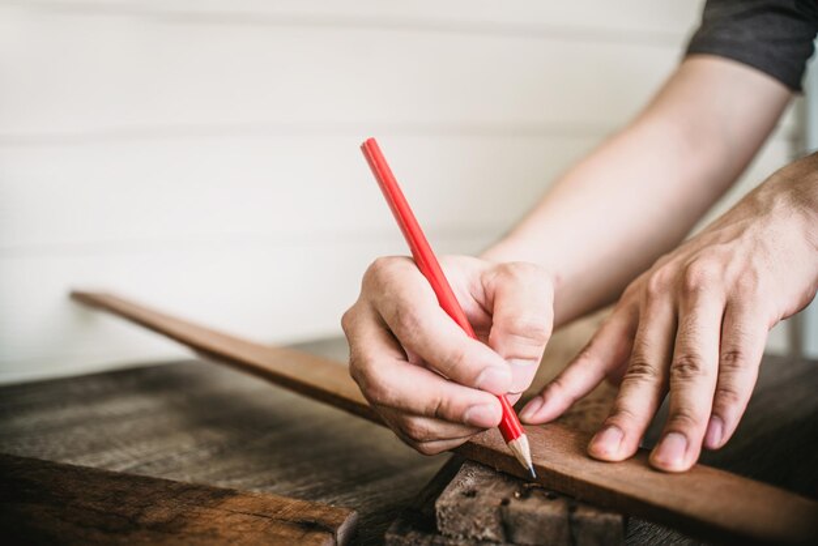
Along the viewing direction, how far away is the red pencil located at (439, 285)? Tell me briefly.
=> 0.354 m, roughly.
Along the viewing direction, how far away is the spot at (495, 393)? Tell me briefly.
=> 0.325 m, roughly.
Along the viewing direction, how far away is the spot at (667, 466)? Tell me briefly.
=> 0.311 m, roughly.
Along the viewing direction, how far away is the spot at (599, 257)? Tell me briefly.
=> 0.512 m, roughly.
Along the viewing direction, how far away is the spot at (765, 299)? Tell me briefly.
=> 0.361 m, roughly.
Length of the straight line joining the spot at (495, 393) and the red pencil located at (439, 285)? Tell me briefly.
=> It's about 0.056 m.
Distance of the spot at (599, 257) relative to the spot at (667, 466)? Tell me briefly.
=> It's about 0.220 m.
